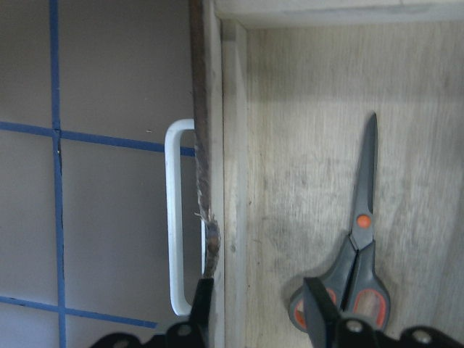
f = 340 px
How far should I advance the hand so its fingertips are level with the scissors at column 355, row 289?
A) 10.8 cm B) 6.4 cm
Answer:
A)
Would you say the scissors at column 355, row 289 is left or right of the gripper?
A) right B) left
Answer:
A)
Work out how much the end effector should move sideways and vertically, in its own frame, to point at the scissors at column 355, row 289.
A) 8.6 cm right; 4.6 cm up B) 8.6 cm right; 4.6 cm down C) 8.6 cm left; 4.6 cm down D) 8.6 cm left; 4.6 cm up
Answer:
B)
